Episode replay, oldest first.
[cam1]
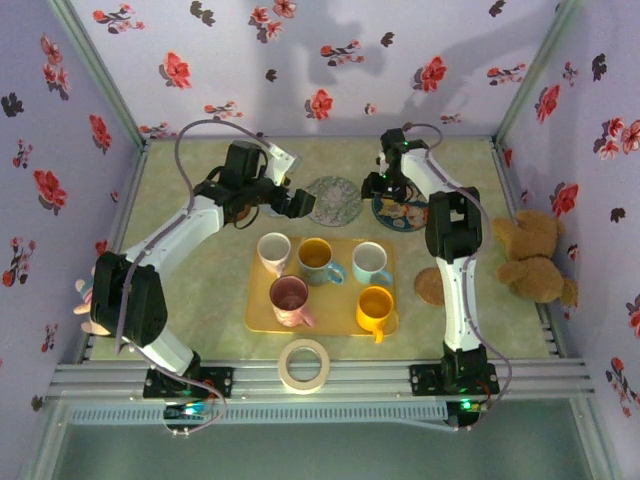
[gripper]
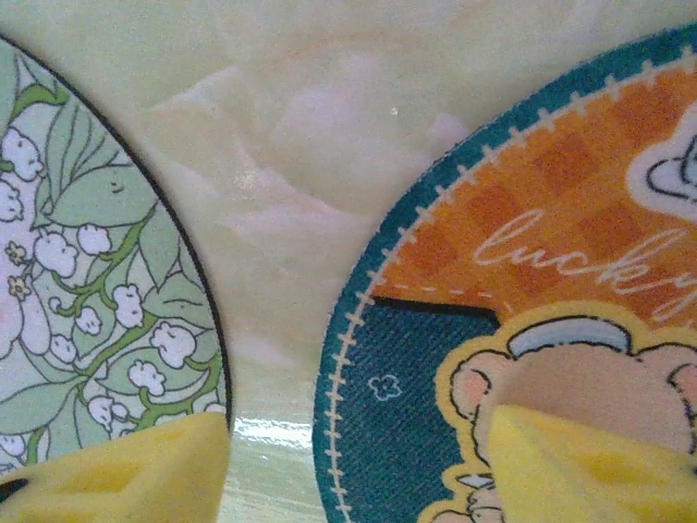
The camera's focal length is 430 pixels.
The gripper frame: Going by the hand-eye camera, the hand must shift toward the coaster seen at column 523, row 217 up.
